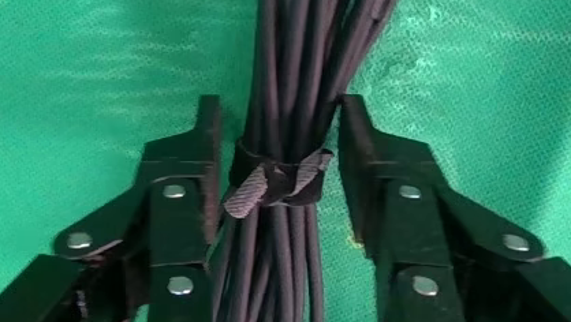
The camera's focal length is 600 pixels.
Depth of pixel (123, 52) from the viewer? A rough figure will do.
166 mm

Depth ordering question: pixel (56, 21) in front of pixel (346, 302) relative to the camera?
yes

How far away does pixel (71, 7) sit from the point where this was shot? A rough figure will do.
161 mm

how about pixel (29, 195), is it farther than 100 mm from the camera
yes

Pixel (488, 2) is less than 80 mm from camera, true?
no

